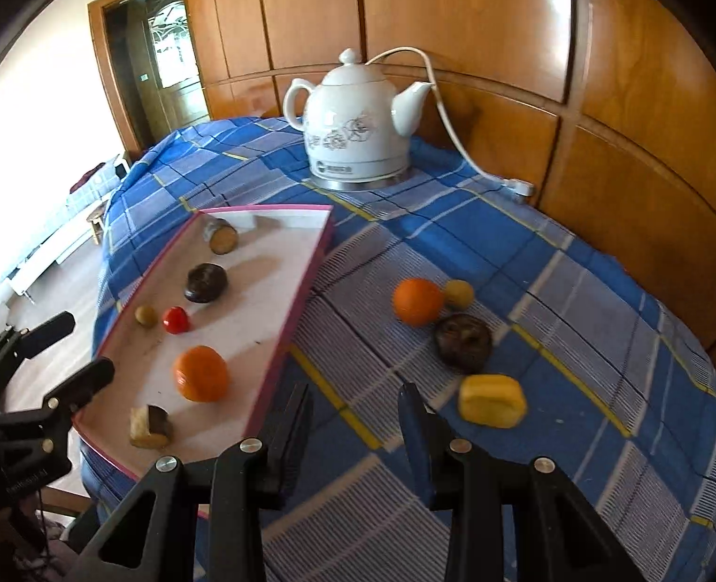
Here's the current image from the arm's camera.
How far from the camera would you say the surface at (x=481, y=246) is, in cm? No need to be exact. Tell me briefly. -> Roughly 29 cm.
Looking at this photo, what's the depth of the surface at (x=254, y=117), in cm? No need to be exact. Tell me briefly. -> Maybe 75 cm.
How far into the scene is the surface at (x=330, y=185), counting from the camera, in cm? No need to be exact. Answer in a sentence. -> That's 38 cm.
What's the straight distance from the surface at (x=433, y=172) over to the surface at (x=315, y=382), in cm? No need to be exact. Tell me briefly. -> ~36 cm
What's the depth to the surface at (x=315, y=382), in cm? No need to be exact. Tell me briefly. -> About 20 cm from the camera.
The surface at (x=433, y=172) vs the surface at (x=188, y=386): is the first one nearer the camera? Answer yes or no. -> no
The surface at (x=458, y=118) is how far from the camera, in cm? No need to be exact. Tell me briefly. -> Somewhere near 38 cm.
